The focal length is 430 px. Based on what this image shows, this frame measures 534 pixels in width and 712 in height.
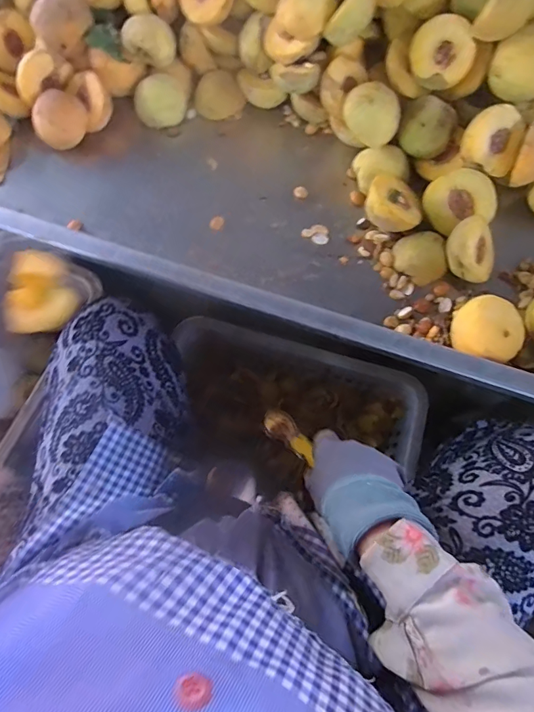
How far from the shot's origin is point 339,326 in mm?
409

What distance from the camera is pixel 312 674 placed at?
0.769 feet

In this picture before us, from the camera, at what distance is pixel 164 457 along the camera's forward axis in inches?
18.48

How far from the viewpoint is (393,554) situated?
30.3cm

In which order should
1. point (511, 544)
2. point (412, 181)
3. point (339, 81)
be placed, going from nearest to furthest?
1. point (511, 544)
2. point (339, 81)
3. point (412, 181)

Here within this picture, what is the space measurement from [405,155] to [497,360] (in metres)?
0.256

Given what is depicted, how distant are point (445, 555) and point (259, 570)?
0.145m

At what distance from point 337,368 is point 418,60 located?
401 millimetres

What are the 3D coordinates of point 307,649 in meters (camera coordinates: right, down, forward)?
(0.023, 0.171, 0.255)

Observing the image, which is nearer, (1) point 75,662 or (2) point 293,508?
(1) point 75,662

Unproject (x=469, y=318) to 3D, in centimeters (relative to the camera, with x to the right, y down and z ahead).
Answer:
(19.2, -3.6, 40.4)

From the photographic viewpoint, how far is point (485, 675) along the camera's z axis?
26.0cm

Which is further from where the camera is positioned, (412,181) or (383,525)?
(412,181)

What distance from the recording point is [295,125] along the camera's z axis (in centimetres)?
53.9

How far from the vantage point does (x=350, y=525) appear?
0.327 m

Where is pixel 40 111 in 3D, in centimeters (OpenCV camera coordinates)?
(-26.6, -28.7, 49.8)

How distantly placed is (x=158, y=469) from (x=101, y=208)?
0.309m

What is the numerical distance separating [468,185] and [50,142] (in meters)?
0.486

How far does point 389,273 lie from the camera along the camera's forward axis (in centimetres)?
46.8

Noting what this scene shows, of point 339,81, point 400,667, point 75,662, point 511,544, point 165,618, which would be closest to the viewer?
point 75,662

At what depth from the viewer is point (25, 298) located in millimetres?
361

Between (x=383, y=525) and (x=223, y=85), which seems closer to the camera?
(x=383, y=525)

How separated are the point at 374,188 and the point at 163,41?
31.1cm
